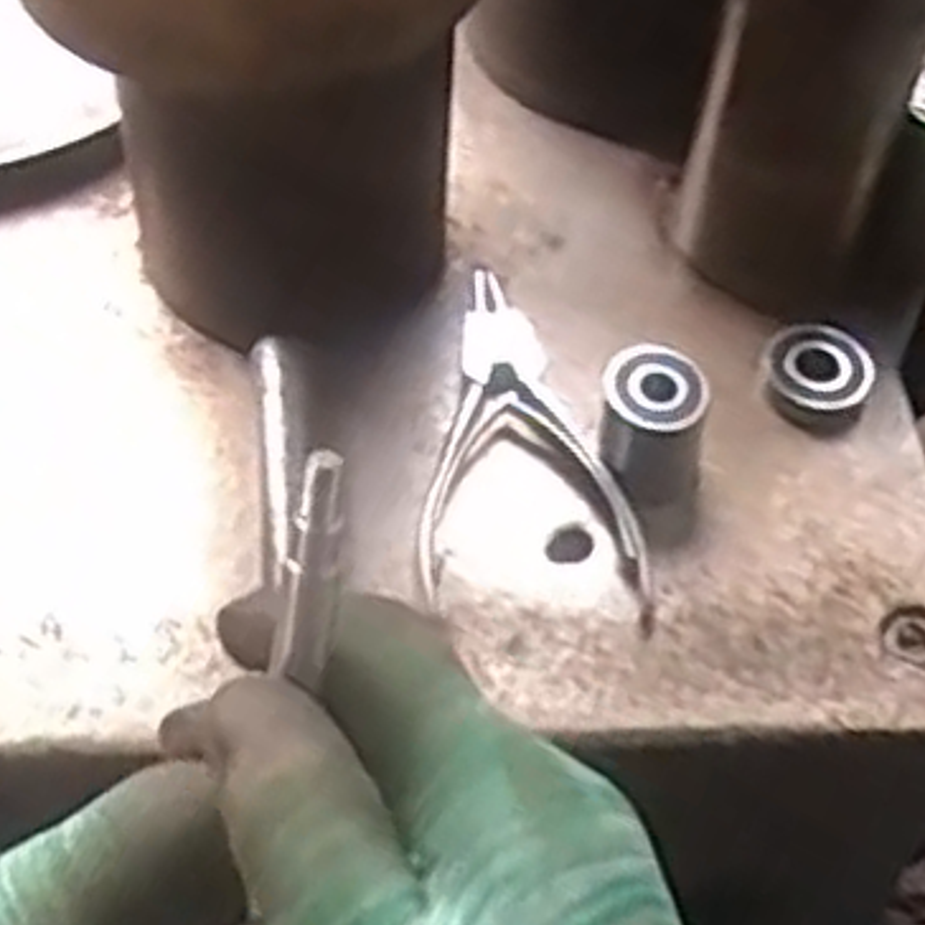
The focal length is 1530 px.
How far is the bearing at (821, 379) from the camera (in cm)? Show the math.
Edges: (765, 377), (876, 377)
Real size ≈ 3.7 cm
Size in pixels = 876 - 765 = 111 px
Distance from the camera = focal length × real size / size in pixels = 1530 × 3.7 / 111 = 51.0 cm
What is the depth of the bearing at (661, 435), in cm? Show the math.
Edges: (657, 344), (648, 506)
Real size ≈ 5.2 cm
Size in pixels = √((657 - 648)² + (506 - 344)²) = 162 px
Distance from the camera = focal length × real size / size in pixels = 1530 × 5.2 / 162 = 49.1 cm
